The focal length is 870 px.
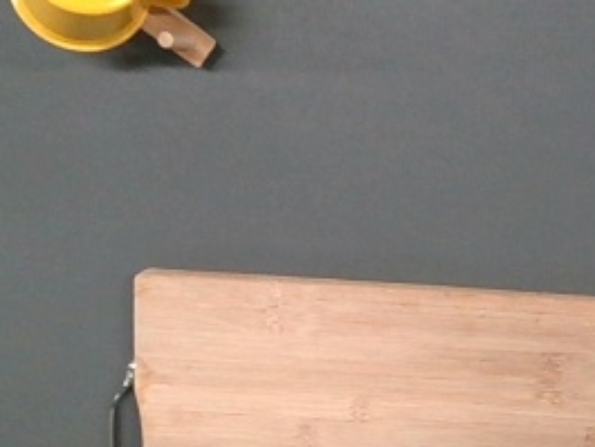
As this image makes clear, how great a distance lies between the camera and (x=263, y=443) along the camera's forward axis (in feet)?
1.937

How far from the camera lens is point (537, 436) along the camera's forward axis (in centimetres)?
55.2

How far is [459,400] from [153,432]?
20.5cm

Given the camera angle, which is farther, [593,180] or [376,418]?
[376,418]

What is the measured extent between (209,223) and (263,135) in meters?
0.068

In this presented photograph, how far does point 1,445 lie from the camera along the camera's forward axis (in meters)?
0.638

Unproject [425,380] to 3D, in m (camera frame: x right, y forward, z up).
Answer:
(0.084, 0.561, -0.103)

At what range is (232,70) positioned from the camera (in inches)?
22.36

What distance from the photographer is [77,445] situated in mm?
627

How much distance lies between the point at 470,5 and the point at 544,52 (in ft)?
0.179

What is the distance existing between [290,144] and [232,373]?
0.155 meters

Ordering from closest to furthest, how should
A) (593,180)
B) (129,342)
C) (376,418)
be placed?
(593,180)
(376,418)
(129,342)

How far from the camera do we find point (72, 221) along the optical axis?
1.979 feet

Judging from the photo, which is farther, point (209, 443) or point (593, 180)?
point (209, 443)

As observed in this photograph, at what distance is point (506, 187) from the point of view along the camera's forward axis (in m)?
0.545

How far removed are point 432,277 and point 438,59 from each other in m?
0.140

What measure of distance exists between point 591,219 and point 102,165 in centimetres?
31.8

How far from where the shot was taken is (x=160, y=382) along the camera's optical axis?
597 mm

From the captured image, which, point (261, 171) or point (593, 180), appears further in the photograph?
point (261, 171)

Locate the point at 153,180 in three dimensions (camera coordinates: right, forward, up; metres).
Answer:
(-0.090, 0.588, 0.027)

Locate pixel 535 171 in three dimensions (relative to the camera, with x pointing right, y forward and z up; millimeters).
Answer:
(151, 540, 33)

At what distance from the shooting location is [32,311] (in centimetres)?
61.8

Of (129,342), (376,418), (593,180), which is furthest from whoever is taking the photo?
(129,342)
